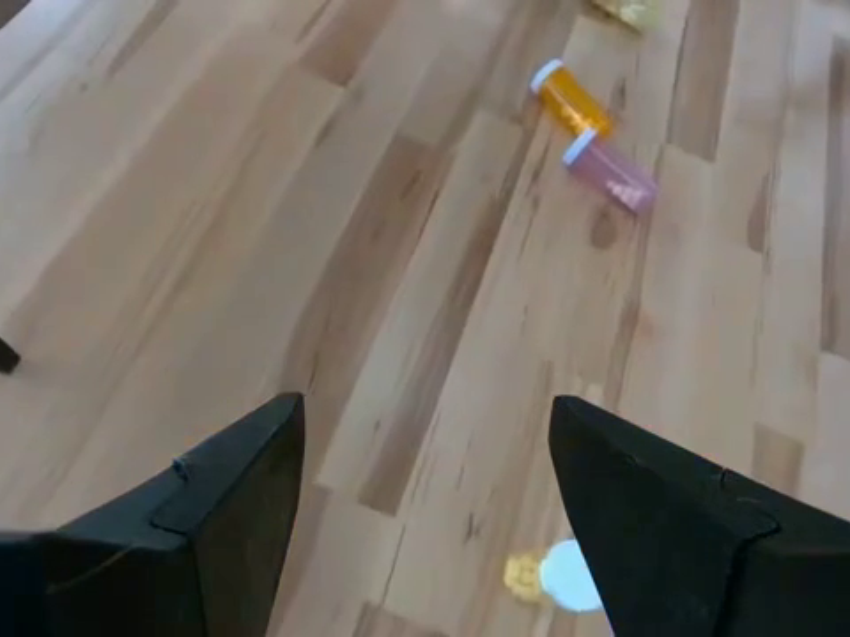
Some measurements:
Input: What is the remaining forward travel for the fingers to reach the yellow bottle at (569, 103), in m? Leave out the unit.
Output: 0.333
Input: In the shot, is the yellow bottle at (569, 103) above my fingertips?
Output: yes
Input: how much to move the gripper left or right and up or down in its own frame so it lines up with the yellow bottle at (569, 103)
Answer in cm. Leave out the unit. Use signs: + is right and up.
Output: 11.7, 6.4
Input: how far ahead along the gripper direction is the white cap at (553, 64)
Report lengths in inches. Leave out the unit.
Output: 13.5
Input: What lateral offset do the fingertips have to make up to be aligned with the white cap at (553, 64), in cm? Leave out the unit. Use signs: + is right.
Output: 10.6
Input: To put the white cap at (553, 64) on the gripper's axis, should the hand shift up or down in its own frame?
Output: up
